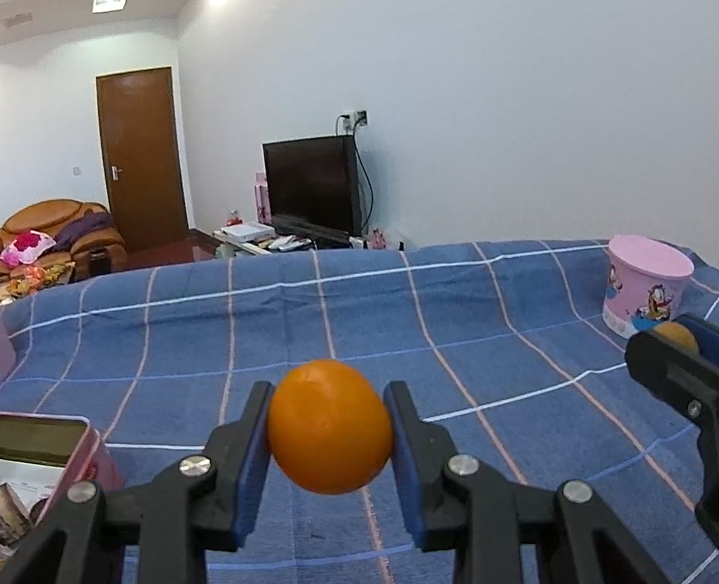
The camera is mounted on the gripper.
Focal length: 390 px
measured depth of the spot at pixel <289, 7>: 1726 millimetres
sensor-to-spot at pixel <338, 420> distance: 92 millimetres
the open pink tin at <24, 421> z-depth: 171 millimetres
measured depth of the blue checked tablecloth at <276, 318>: 351 millimetres
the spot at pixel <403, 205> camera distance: 1567 millimetres
